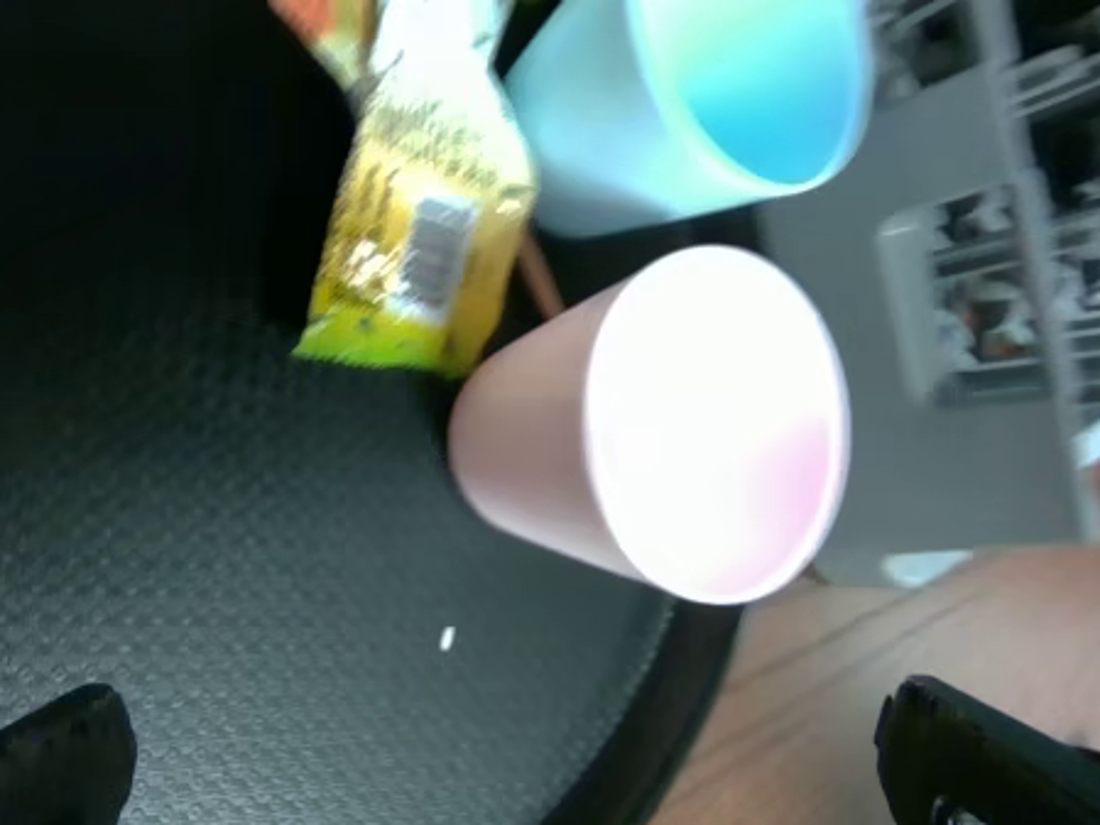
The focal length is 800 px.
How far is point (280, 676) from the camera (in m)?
0.204
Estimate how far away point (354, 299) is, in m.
0.193
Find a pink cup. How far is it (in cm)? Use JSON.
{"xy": [652, 424], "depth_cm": 16.4}
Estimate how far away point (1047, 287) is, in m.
0.221
